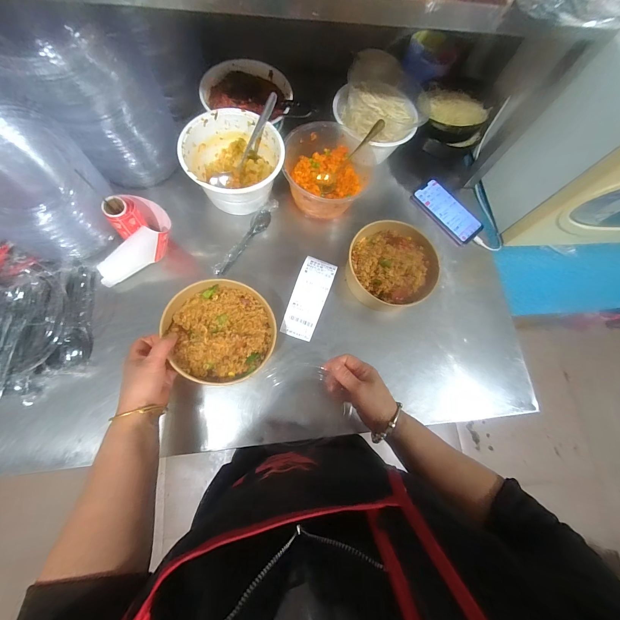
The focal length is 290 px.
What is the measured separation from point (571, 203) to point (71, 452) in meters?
0.885

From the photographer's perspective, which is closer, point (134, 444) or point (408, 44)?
point (134, 444)

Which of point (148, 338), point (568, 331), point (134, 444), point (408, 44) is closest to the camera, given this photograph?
point (134, 444)

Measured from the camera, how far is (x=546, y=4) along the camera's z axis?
0.316 meters

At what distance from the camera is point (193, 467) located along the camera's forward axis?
1094mm

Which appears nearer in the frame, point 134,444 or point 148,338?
point 134,444

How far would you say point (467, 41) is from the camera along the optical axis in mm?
605

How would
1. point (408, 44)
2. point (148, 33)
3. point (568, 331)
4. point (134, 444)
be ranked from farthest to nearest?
1. point (568, 331)
2. point (408, 44)
3. point (148, 33)
4. point (134, 444)

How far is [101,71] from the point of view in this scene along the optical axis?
38.8 centimetres

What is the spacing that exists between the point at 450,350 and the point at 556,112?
48.6cm

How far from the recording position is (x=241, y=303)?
17.85 inches

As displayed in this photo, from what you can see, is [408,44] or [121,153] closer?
[121,153]

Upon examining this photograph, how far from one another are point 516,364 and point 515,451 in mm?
1191

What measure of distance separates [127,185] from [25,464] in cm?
46.5

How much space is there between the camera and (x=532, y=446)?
1.337 m

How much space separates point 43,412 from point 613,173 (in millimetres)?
918

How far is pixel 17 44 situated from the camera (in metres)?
0.358

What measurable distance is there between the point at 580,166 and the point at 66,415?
93.5cm

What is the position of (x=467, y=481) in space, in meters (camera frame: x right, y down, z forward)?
(0.176, 0.191, 0.321)

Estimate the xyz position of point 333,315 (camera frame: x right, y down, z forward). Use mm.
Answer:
(43, 11, 524)

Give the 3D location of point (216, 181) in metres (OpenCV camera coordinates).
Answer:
(-0.176, -0.243, 0.543)

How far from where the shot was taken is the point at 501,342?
20.92 inches

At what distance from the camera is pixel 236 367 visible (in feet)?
1.349
